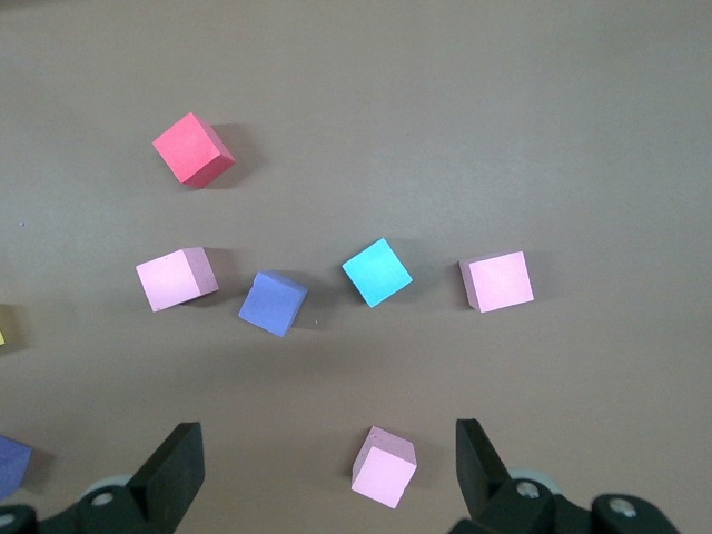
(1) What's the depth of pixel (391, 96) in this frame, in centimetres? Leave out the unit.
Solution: 54.0
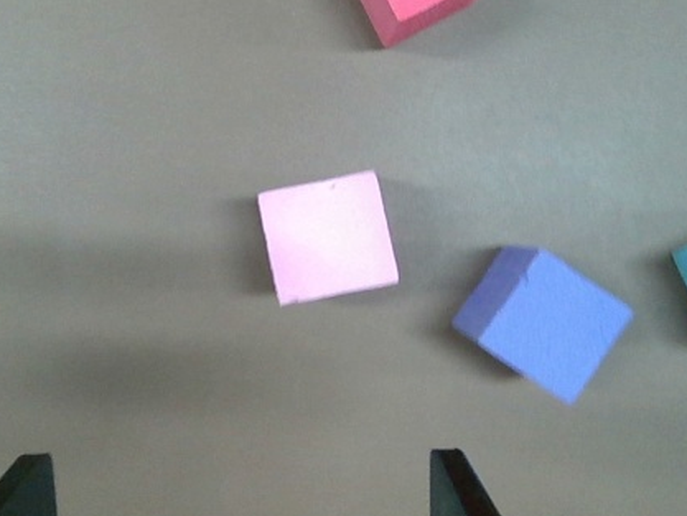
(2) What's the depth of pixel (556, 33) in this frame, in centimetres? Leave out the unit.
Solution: 38.6
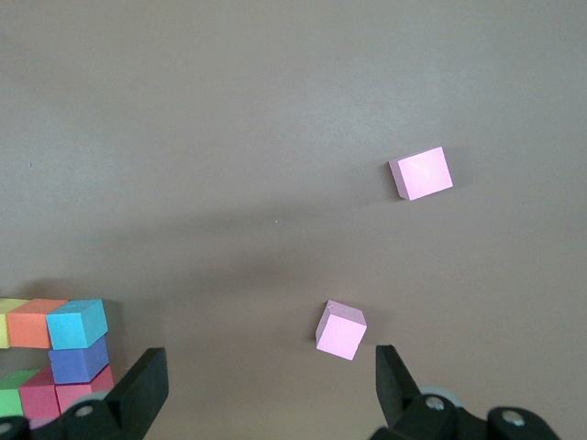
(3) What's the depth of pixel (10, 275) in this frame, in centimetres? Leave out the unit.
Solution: 61.5
